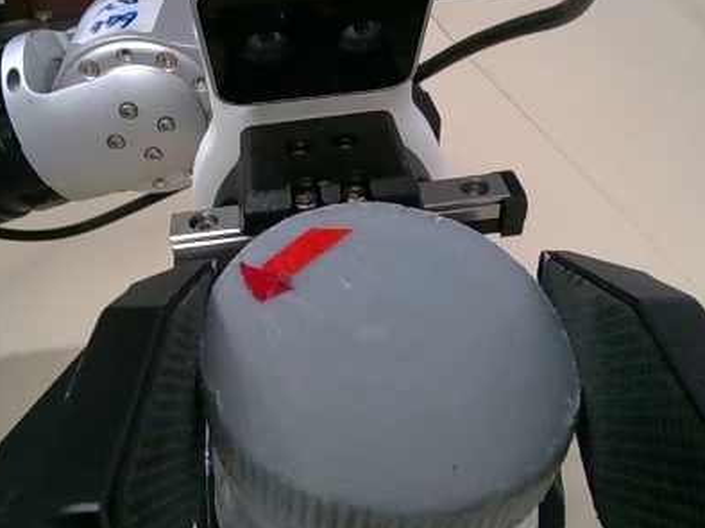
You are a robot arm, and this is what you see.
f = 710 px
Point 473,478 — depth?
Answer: 3.1 in
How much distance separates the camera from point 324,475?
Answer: 3.0 in
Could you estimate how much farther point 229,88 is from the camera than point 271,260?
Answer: 2.1 in
